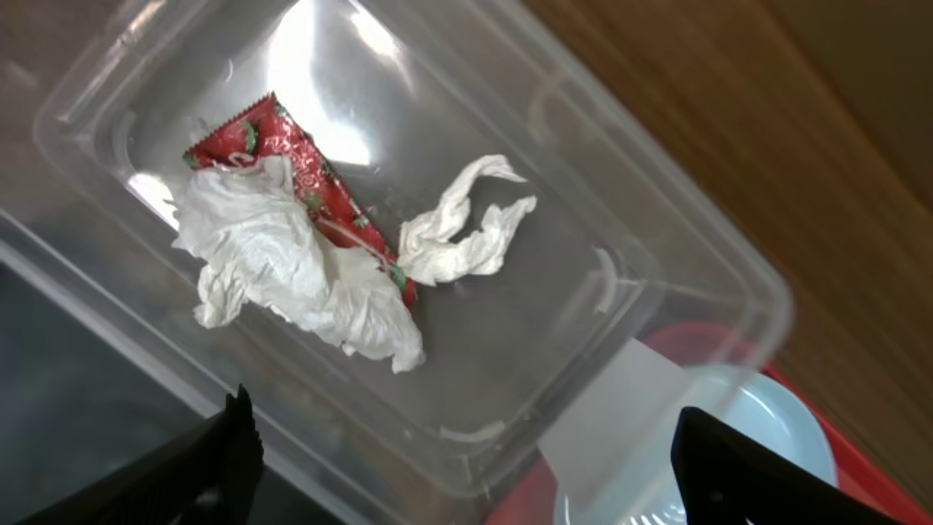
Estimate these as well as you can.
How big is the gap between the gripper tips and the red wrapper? 203 mm
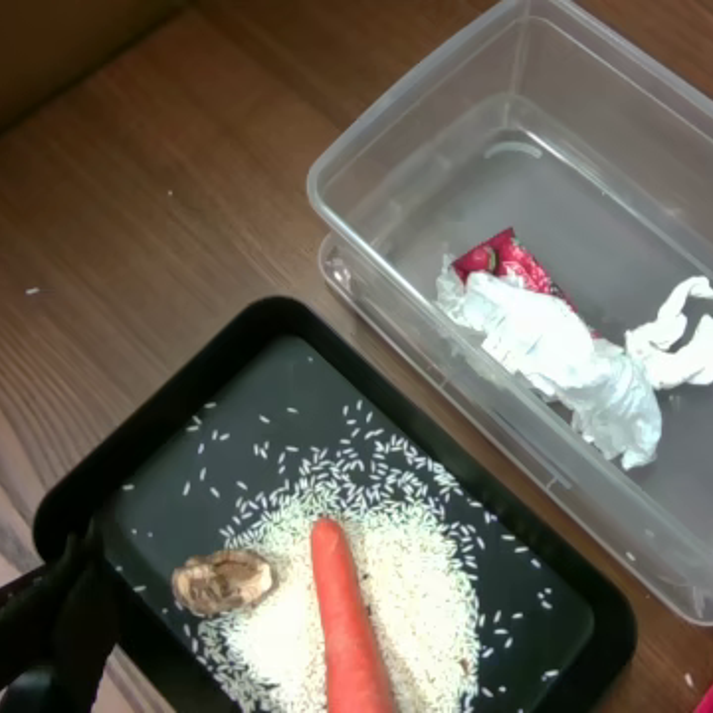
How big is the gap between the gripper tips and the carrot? 258 mm
